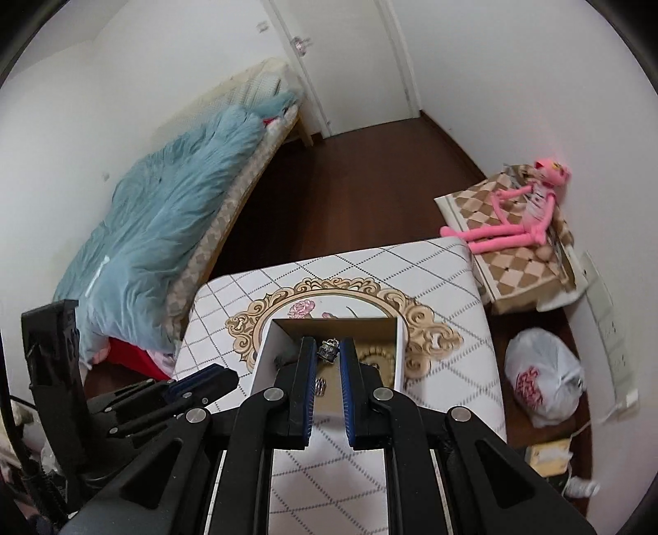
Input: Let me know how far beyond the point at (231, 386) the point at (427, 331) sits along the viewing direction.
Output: roughly 15 cm
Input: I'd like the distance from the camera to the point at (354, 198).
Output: roughly 134 cm
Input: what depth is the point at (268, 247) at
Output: roughly 132 cm
